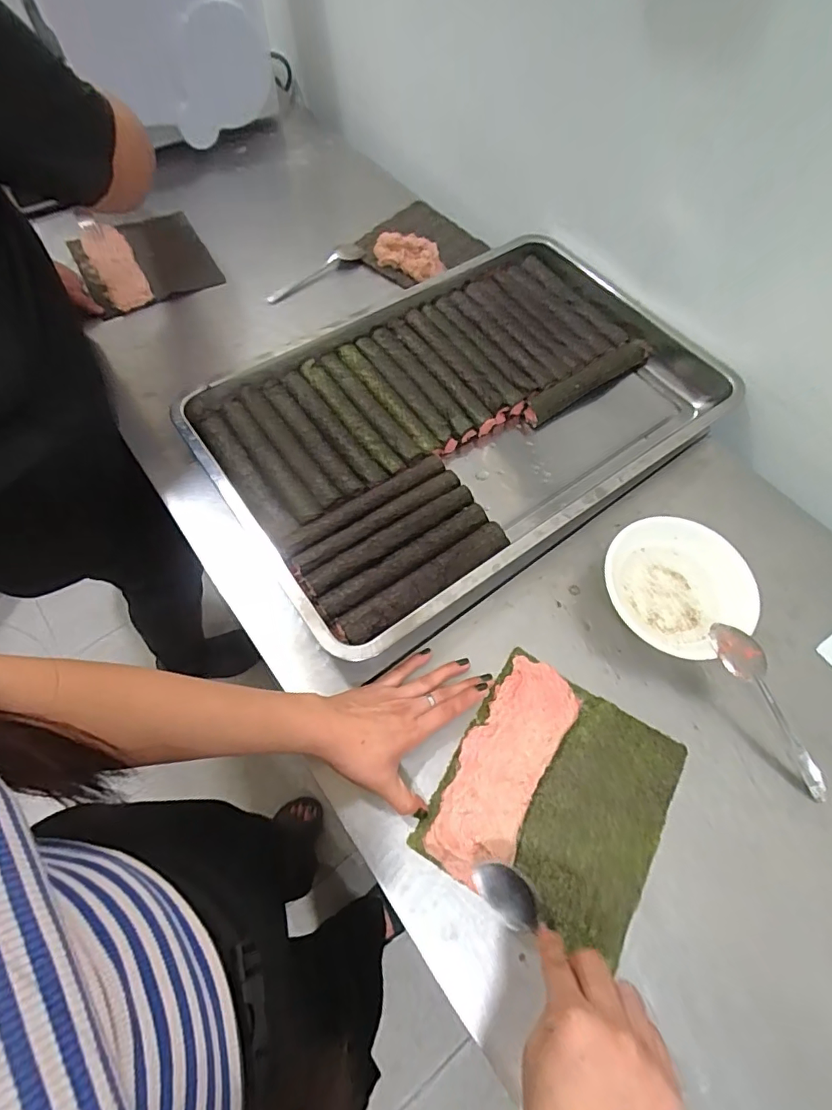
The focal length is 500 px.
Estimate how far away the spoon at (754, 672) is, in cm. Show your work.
Edge pixels: (713, 624), (826, 793)
True span across the view ≈ 18.7 cm
Span in the image = sqrt((826 - 713)^2 + (793 - 624)^2) = 203 px
Depth = focal length * true span / span in the image = 500 * 18.7 / 203 = 46.1 cm
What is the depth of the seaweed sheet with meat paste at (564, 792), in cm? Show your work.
Edge pixels: (457, 746), (655, 857)
True span across the view ≈ 19.8 cm
Span in the image = sqrt((655 - 457)^2 + (857 - 746)^2) = 227 px
Depth = focal length * true span / span in the image = 500 * 19.8 / 227 = 43.6 cm
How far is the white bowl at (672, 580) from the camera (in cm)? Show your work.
Edge pixels: (606, 588), (758, 588)
True span across the view ≈ 15.3 cm
Span in the image = 758 - 606 = 152 px
Depth = focal length * true span / span in the image = 500 * 15.3 / 152 = 50.3 cm
